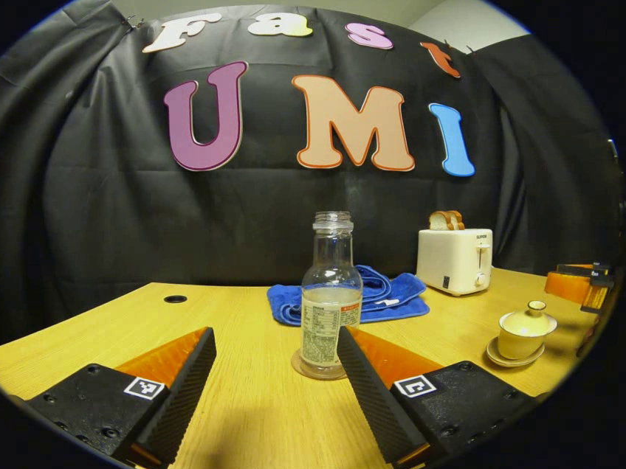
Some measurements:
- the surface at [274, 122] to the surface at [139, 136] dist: 377 millimeters
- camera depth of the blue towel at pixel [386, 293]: 446 millimeters
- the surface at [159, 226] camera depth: 510 millimeters
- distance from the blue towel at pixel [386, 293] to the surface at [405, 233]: 241 millimeters
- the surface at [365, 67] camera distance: 548 millimeters
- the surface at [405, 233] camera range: 615 millimeters
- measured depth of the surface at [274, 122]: 517 millimeters
